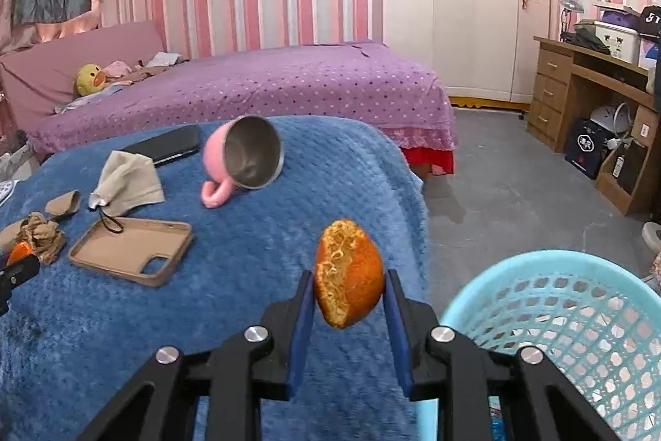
To pick up the orange peel, how wide is it across? Tell me briefly.

2.7 cm

Which is the more distant of the turquoise basket and the orange peel? Answer in a sentence.

The turquoise basket is deeper.

